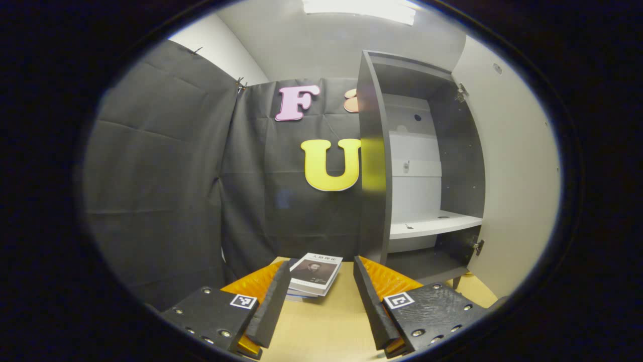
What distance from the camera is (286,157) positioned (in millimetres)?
915

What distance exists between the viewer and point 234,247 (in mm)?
884

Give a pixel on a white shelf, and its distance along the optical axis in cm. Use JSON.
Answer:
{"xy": [434, 224], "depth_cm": 37.7}

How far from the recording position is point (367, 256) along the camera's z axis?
47.9 centimetres

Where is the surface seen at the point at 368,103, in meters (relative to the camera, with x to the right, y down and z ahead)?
(0.157, -0.292, 0.452)

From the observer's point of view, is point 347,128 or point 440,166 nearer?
point 440,166

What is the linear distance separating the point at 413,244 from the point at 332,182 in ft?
1.822

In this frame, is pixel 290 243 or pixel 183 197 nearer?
pixel 183 197

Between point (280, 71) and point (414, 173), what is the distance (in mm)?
2606

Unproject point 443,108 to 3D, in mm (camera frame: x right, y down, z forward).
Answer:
(578, -393, 511)

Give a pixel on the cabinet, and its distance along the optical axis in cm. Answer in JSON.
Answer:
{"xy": [374, 166], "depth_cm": 44.0}

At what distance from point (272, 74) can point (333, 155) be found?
7.623 ft

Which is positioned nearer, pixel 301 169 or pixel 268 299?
pixel 268 299

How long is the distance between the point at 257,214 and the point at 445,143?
1.094 meters

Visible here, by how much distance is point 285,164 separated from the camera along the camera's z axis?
91.0 cm

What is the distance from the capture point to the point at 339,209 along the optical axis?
0.862m

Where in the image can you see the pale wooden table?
(321, 327)

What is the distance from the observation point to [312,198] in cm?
87.9

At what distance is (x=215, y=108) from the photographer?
77.5cm

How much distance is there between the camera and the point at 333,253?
0.852 meters
